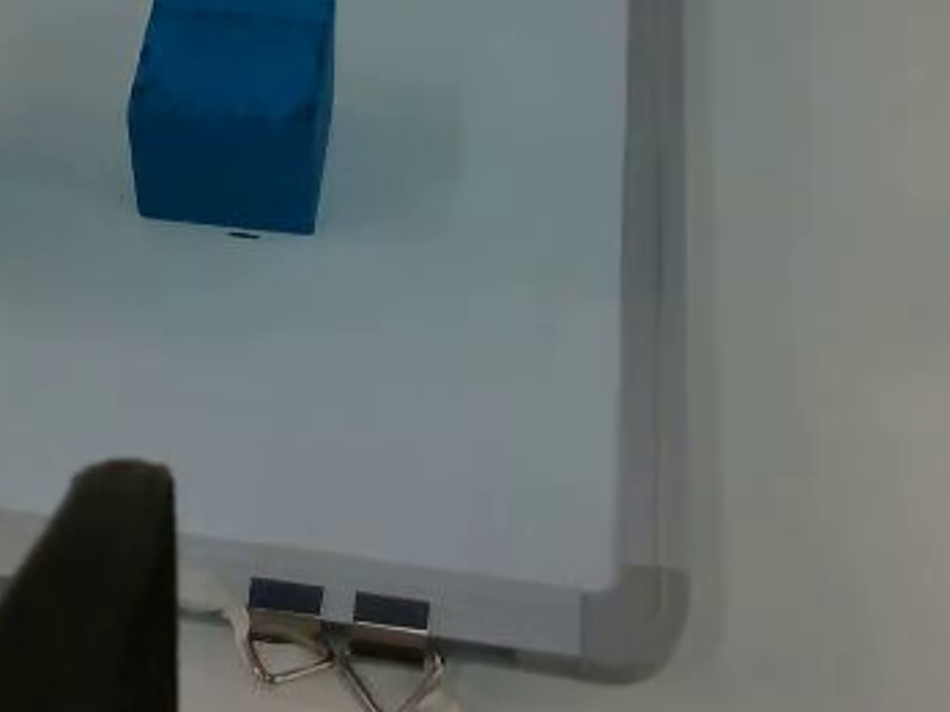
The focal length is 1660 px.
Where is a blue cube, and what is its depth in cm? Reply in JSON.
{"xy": [234, 83], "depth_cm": 44.0}
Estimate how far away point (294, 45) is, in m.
0.447
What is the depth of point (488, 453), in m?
0.425
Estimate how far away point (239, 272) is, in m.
0.463
